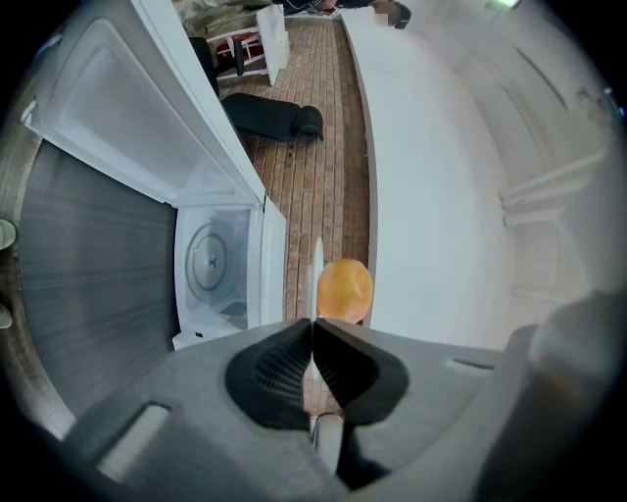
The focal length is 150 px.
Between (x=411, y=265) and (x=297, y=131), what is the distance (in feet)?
2.943

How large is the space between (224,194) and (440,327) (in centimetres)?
118.4

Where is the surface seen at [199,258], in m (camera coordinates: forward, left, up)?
(0.359, 0.323, -0.032)

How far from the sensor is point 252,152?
2.544ft

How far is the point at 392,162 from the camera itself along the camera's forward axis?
0.672 meters

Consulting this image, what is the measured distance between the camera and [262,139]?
0.778 m

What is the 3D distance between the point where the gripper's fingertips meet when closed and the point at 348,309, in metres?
0.044

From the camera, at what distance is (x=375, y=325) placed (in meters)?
0.652

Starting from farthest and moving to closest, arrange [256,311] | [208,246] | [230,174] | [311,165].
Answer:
[311,165], [208,246], [256,311], [230,174]

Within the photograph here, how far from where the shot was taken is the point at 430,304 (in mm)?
664

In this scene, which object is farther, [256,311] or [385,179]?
[385,179]

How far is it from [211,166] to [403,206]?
789mm

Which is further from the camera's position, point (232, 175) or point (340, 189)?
point (340, 189)

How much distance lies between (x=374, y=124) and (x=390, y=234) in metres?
0.660

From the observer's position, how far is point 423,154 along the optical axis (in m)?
0.681

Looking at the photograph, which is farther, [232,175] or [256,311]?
[256,311]

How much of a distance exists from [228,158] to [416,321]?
98.4 cm

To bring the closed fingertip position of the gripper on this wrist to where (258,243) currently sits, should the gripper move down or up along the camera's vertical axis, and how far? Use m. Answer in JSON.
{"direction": "up", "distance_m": 0.061}

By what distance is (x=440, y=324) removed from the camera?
2.176ft

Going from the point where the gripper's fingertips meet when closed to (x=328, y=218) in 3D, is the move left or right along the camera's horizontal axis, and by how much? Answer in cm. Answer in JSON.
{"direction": "right", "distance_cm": 7.8}

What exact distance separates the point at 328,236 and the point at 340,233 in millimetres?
66

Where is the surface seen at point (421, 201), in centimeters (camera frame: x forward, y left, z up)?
(67.3, -58.8, 24.7)

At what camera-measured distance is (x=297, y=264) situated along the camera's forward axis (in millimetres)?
775

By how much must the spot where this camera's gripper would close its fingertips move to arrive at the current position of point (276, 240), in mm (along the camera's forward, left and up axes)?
(302, 110, 72)

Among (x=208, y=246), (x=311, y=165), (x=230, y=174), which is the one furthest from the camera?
(x=311, y=165)

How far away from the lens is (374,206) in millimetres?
693

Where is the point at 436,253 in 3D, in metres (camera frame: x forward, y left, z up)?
(0.670, -0.677, -0.034)
